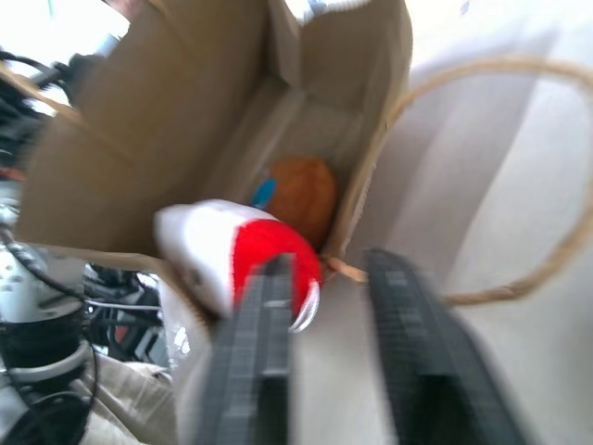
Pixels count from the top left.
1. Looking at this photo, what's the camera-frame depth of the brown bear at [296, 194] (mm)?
249 mm
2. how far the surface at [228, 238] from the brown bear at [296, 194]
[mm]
75 mm
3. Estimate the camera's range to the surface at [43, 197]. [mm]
216 mm
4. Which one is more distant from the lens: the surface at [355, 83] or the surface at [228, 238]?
the surface at [355, 83]
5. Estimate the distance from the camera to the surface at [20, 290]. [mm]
314 mm
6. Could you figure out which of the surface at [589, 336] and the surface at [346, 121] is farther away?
the surface at [346, 121]
